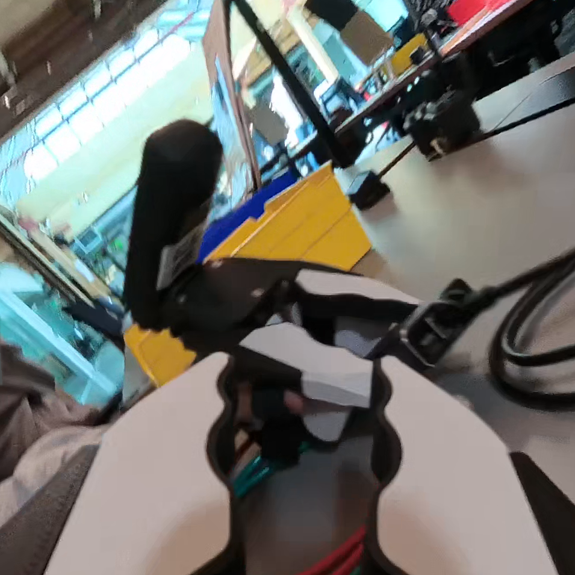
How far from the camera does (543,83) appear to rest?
2.089 ft

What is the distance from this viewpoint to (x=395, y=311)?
27.9cm

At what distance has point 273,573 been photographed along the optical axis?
8.76 inches

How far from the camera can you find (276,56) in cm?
173.0

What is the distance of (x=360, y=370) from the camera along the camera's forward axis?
22.8cm

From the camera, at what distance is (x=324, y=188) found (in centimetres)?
54.1

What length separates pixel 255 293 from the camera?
0.917 ft

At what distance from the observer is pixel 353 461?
0.26 meters
